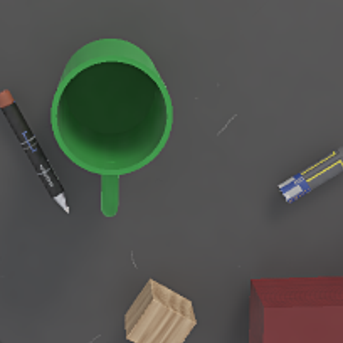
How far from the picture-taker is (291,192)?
0.492 metres

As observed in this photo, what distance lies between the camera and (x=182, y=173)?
49.6 centimetres

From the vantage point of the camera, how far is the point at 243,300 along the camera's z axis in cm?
52.6

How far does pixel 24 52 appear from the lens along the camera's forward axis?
46.4 cm

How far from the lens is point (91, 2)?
459 mm

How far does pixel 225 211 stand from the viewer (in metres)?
0.506
